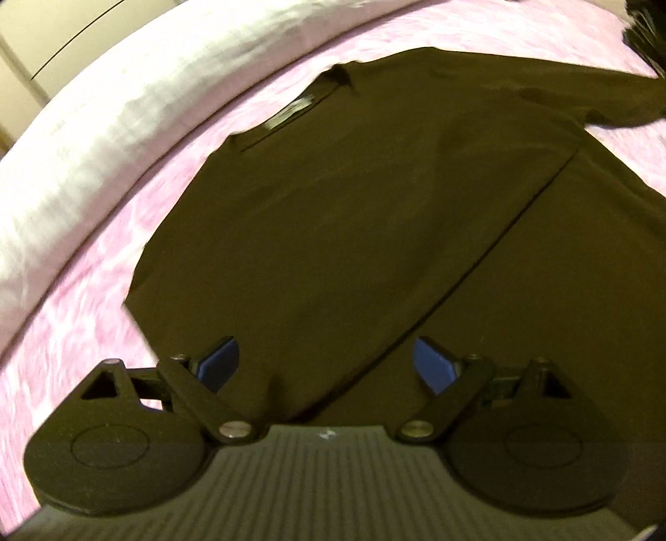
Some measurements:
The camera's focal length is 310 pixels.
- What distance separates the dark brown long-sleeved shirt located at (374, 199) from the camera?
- Approximately 8.9 in.
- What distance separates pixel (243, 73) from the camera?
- Approximately 13.4 in.
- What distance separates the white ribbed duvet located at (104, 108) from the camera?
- Approximately 10.6 in.
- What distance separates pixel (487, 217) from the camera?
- Approximately 7.7 in.
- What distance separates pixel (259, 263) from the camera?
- Approximately 9.1 in.
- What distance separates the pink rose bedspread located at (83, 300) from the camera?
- Approximately 11.5 in.
